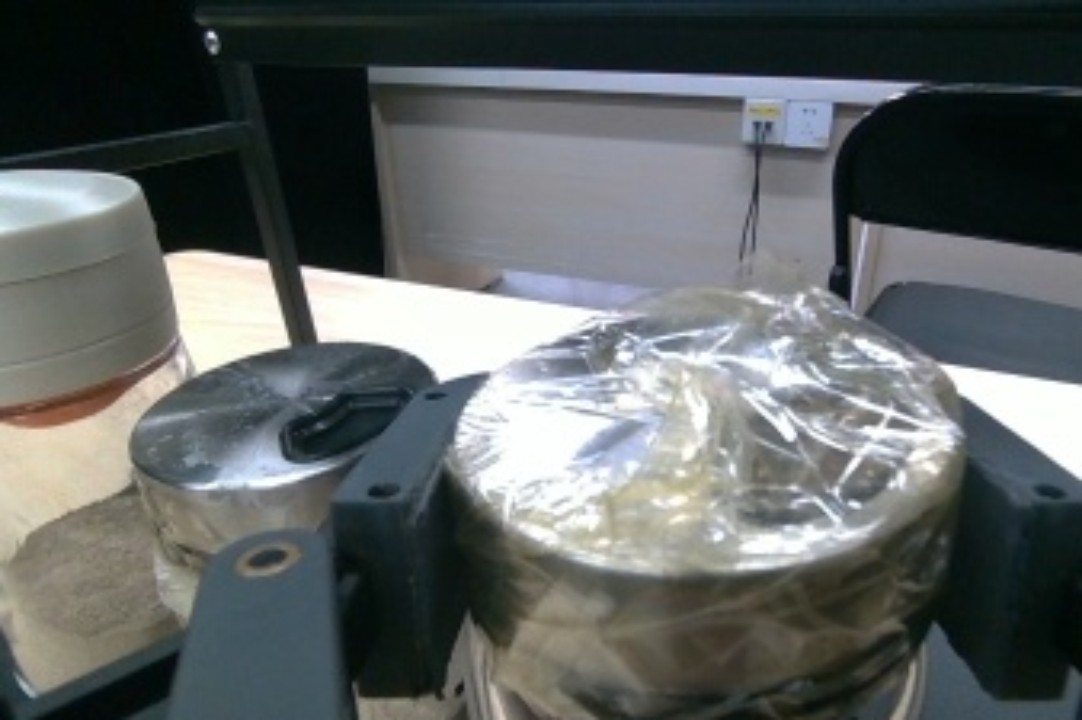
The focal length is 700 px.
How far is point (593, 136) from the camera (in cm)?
158.8
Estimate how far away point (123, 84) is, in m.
1.30
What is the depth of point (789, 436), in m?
0.07
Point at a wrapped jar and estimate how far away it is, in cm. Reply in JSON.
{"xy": [709, 481], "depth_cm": 7.0}
